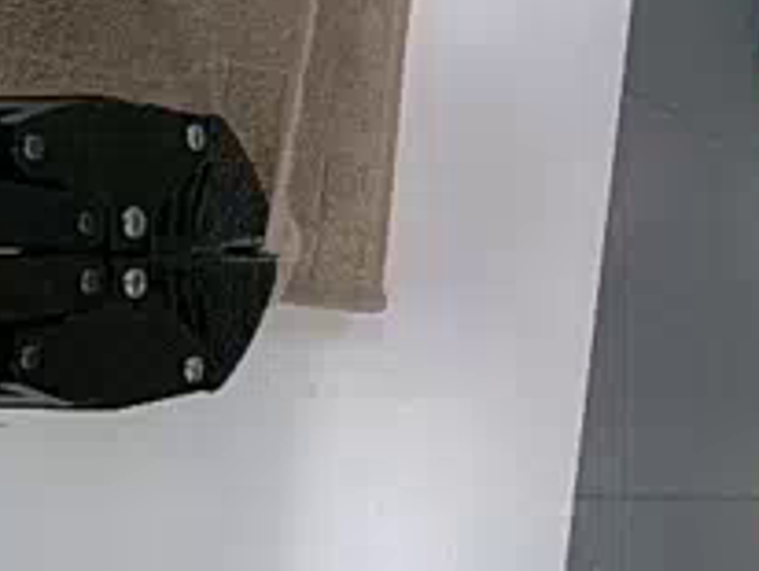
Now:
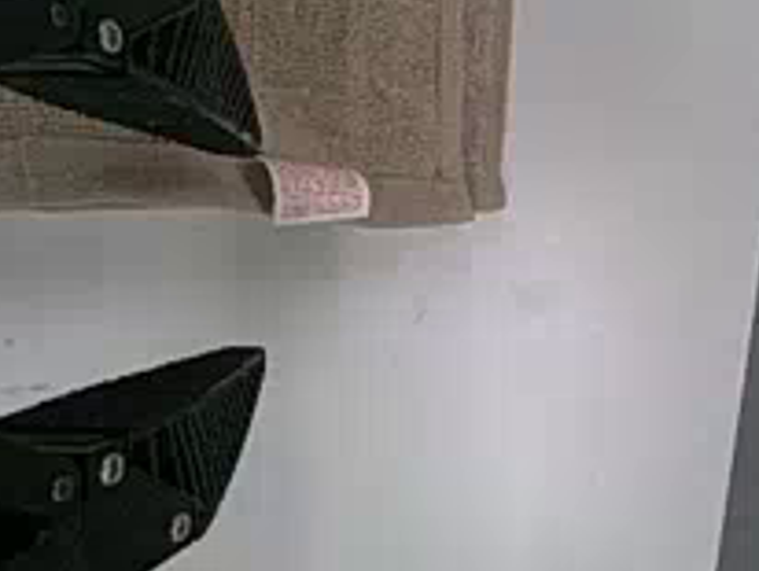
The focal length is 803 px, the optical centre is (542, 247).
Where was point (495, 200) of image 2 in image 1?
[377, 304]
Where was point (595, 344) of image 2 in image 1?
[453, 434]
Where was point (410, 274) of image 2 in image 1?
[309, 363]
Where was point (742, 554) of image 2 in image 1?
out of view
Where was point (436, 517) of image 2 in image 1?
out of view
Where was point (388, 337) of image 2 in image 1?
[288, 413]
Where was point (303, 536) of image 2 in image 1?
out of view
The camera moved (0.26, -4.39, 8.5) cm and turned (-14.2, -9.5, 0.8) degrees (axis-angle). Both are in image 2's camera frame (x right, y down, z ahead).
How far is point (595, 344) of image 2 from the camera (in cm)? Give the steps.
Same point in image 1: (453, 434)
Lens distortion: small
With the camera's turn undone = (453, 434) rotated by (14.2, 9.5, -0.8) degrees = (589, 231)
Shift in y = 231 - 344 = -113 px
Pixels from centre = 231 - 247 = -16 px
Depth = (focal length * move down - pixels from centre * move ahead) / shift = (803 * (-4.39) - (-16) * 8.5) / (-113) = (-3525.17 - (-136)) / (-113) = -3389.17 / (-113) = 30.0 cm
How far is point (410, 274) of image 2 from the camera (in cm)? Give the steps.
Same point in image 1: (309, 363)
Lens distortion: small
With the camera's turn undone = (309, 363) rotated by (14.2, 9.5, -0.8) degrees = (450, 164)
Shift in y = 164 - 274 = -110 px
Pixels from centre = 164 - 247 = -83 px
Depth = (focal length * move down - pixels from centre * move ahead) / shift = (803 * (-4.39) - (-83) * 8.5) / (-110) = (-3525.17 - (-705.5)) / (-110) = -2819.67 / (-110) = 25.6 cm
